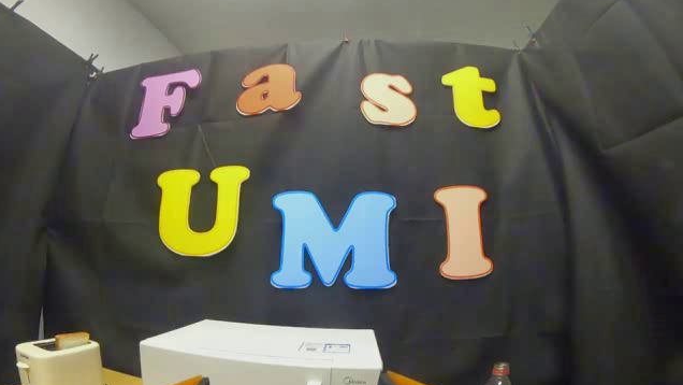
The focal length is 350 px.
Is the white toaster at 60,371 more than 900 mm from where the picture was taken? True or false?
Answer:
False
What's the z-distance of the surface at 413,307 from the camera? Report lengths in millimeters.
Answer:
889 mm, roughly.
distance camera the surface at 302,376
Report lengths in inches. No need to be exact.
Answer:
About 17 in.
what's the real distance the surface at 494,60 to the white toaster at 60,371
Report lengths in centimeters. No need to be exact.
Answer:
The distance is about 169 cm.
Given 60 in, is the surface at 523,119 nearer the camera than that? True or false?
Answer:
True
